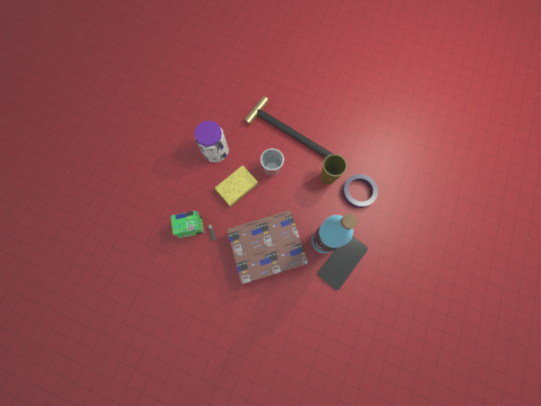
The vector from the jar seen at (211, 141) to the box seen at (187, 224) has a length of 24.7 centimetres.
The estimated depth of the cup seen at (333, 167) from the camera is 89.0 centimetres.
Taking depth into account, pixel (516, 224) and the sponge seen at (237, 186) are 86.8 centimetres apart.
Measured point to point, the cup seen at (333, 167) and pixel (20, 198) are 100.1 centimetres apart.
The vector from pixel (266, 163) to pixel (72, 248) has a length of 65.0 centimetres.
